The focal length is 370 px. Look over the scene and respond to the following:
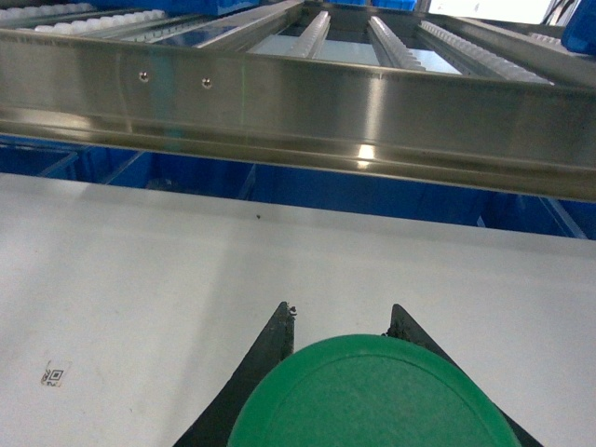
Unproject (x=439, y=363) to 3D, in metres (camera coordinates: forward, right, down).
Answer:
(0.075, 0.027, 0.026)

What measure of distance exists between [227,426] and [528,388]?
0.329 m

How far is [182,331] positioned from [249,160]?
17.1cm

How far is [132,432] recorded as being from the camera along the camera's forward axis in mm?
260

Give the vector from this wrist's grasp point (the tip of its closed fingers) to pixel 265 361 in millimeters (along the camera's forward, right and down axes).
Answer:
(-25, -17, 3)

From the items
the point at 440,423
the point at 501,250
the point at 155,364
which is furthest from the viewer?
the point at 501,250

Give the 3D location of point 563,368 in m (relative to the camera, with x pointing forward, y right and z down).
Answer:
(0.324, 0.222, 0.116)

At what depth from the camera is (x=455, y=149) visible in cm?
34.5

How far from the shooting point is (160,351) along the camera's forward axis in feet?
0.996

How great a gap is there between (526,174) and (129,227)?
1.329ft

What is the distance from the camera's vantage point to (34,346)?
0.300 meters

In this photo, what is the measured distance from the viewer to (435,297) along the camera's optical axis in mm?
368

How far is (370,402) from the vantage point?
63mm

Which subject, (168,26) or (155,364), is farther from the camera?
(168,26)

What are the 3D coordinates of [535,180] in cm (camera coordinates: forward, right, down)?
(35.9, 22.0, -5.2)

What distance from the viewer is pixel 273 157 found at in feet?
1.209

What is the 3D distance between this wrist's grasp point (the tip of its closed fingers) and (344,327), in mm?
243

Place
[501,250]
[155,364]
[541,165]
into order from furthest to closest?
1. [501,250]
2. [541,165]
3. [155,364]

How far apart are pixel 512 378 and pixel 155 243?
356 mm

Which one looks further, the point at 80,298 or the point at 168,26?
the point at 168,26

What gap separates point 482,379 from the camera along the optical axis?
311mm

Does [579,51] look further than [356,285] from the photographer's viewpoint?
Yes

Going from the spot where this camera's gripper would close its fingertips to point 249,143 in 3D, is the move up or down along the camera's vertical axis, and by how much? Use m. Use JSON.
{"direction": "up", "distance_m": 0.109}

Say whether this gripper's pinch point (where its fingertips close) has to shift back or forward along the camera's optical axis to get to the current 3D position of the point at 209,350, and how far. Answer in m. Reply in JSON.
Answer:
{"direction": "forward", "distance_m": 0.206}

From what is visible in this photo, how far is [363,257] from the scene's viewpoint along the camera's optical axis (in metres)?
0.397

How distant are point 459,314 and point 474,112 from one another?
0.603 ft

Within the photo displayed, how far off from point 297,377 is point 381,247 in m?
0.347
